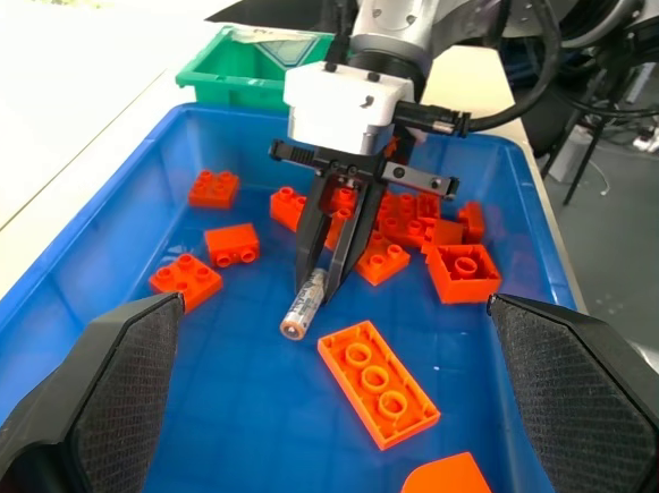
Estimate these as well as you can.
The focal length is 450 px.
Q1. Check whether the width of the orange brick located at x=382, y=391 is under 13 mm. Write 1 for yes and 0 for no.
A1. 0

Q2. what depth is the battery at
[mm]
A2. 223 mm

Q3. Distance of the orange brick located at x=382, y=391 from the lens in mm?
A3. 206 mm

